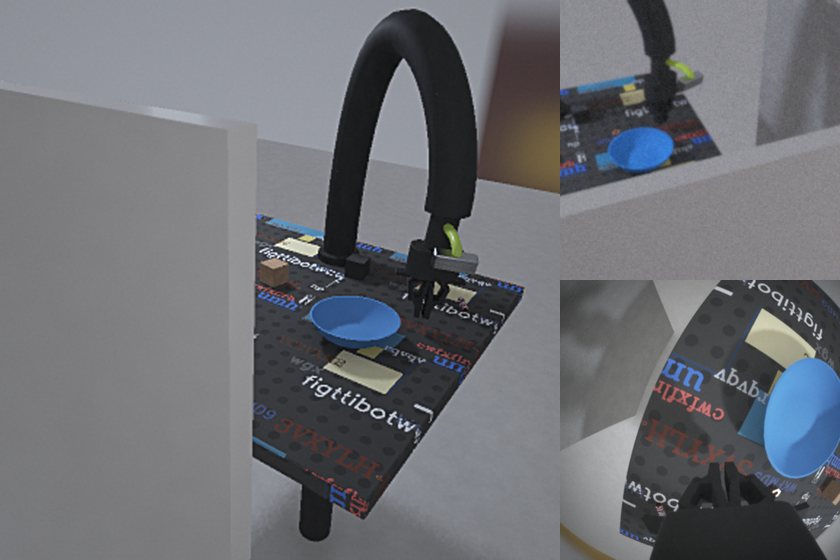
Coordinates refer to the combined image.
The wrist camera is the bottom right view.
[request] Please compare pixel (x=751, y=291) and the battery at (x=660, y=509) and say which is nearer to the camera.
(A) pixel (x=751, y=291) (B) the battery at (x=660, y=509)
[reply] (A)
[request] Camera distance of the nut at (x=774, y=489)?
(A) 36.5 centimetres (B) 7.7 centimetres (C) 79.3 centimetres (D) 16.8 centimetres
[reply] (D)
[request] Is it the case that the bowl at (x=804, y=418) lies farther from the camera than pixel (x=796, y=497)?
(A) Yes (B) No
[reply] (B)
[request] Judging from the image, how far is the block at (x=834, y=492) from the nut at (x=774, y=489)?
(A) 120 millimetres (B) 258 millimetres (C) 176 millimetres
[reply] (C)
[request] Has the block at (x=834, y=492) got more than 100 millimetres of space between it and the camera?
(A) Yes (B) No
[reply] (A)
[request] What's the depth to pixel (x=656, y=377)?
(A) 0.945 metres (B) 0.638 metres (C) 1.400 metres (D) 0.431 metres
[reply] (A)
